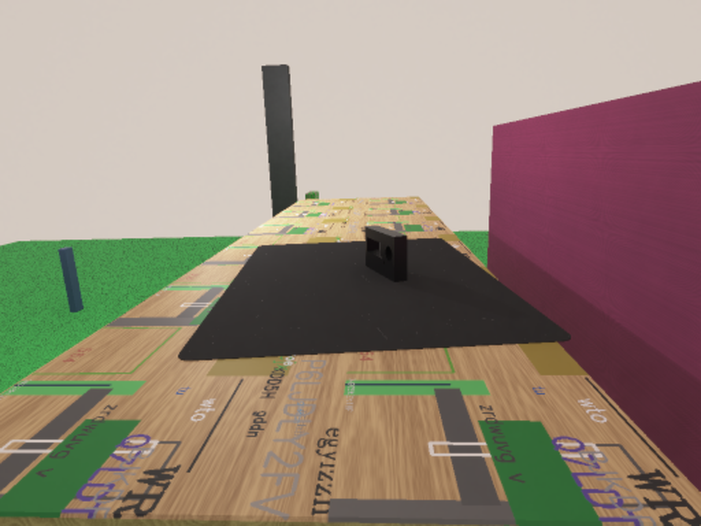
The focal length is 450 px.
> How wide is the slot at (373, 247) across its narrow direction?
2.6 centimeters
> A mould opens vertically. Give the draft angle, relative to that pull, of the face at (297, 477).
90 deg
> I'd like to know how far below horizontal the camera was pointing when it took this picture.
14 deg
